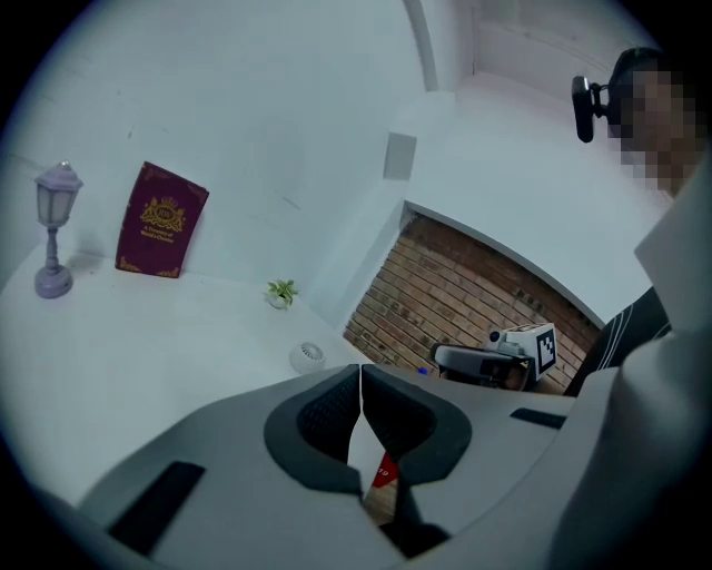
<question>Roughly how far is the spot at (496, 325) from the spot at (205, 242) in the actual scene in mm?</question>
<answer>1188 millimetres</answer>
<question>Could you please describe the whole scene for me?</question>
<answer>This is a wide, round-edged view over a gripper with dark jaws, looking across a white surface against a pale wall with several items set out on it. To the right there is an area with a brick pattern, along with another device bearing a black-and-white square marker. Part of a person, whose face is blurred, is visible at the right edge.</answer>
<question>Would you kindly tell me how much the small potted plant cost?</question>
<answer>I'm sorry, but the plant's price can't be told from this photo.</answer>
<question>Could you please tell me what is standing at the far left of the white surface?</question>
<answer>A purple lantern-style lamp</answer>
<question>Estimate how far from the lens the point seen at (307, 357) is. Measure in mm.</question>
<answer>309 millimetres</answer>
